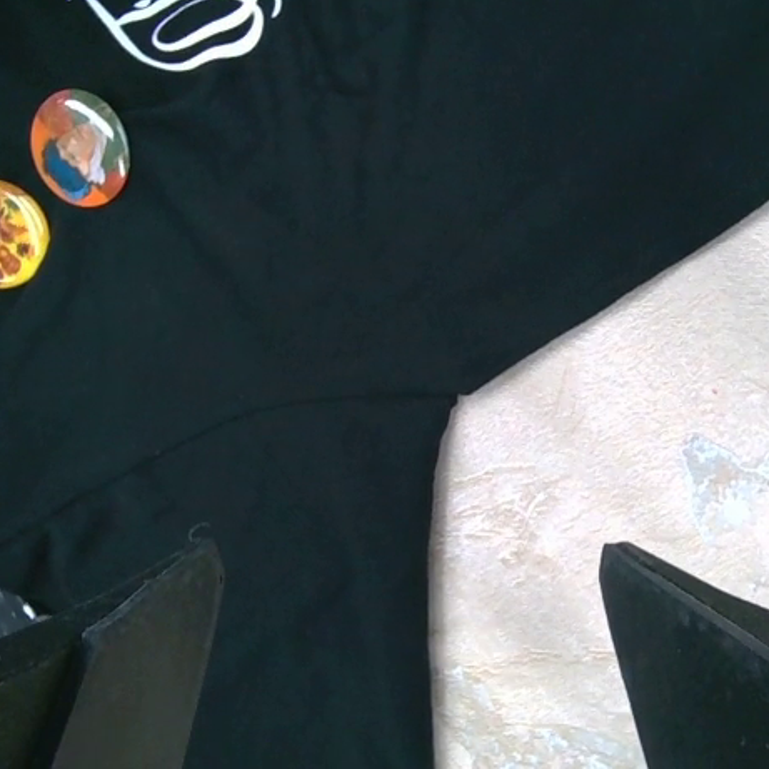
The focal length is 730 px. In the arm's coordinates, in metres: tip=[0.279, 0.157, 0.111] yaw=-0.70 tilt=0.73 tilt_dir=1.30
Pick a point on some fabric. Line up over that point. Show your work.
Fabric: at (464, 142)
Spot straight below the gripper: (518, 459)
Gap right in the picture ≈ -0.016 m
Gap up in the picture ≈ 0.103 m
Picture right, in the arm's axes = (cos(yaw), sin(yaw)) = (cos(-0.70), sin(-0.70)) = (0.765, -0.644)
Picture up, in the arm's axes = (-sin(yaw), cos(yaw)) = (0.644, 0.765)
Move = gap right * picture right + gap up * picture up = -0.016 * (0.765, -0.644) + 0.103 * (0.644, 0.765) = (0.054, 0.089) m
Goal = tip + move = (0.279, 0.157) + (0.054, 0.089) = (0.333, 0.246) m
Length of the move = sqrt(0.054^2 + 0.089^2) = 0.104 m
Already lined up (within 0.02 m)? 0.104 >= 0.02, so no
